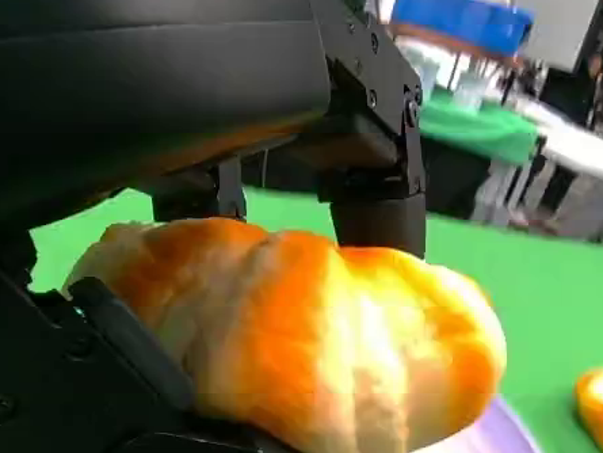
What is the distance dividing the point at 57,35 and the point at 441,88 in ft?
3.260

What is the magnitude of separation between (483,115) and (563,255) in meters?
0.452

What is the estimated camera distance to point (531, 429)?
262 mm

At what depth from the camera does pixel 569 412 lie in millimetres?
284

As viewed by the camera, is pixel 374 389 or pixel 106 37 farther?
pixel 374 389

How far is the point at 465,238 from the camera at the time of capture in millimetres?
546

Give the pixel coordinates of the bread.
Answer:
(308, 331)

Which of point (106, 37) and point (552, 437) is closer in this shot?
point (106, 37)

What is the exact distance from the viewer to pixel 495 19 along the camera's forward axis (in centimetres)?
93.1

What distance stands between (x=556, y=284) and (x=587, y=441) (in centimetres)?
24.2

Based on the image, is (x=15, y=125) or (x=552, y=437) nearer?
(x=15, y=125)

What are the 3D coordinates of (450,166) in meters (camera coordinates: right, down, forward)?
(0.269, -0.109, 0.956)

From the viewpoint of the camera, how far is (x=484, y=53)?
0.960 meters

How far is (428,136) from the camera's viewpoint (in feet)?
3.033

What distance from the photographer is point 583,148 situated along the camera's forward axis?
1.282 meters

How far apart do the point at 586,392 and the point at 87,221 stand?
0.332 metres

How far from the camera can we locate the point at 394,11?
3.139 ft

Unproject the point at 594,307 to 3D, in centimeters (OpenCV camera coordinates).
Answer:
(25.6, 7.0, 44.6)
